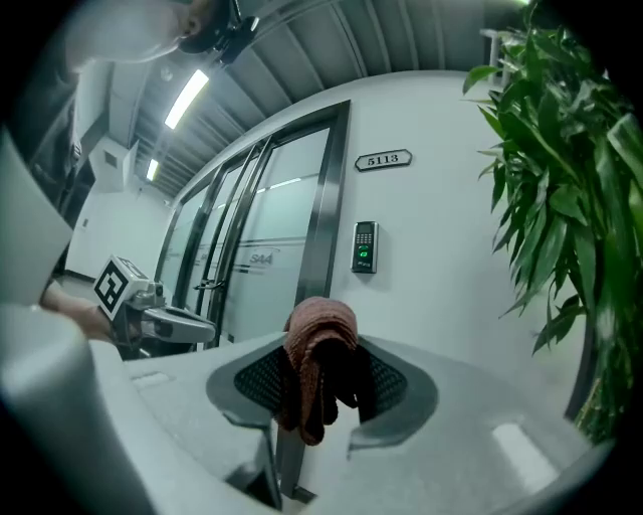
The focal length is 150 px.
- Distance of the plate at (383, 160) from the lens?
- 0.614 metres
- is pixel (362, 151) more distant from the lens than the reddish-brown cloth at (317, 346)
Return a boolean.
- True
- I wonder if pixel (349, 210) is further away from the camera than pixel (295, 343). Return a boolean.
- True
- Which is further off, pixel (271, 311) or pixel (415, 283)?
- Pixel (271, 311)
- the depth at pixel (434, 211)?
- 0.461 metres
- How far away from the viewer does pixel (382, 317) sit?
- 0.449 metres
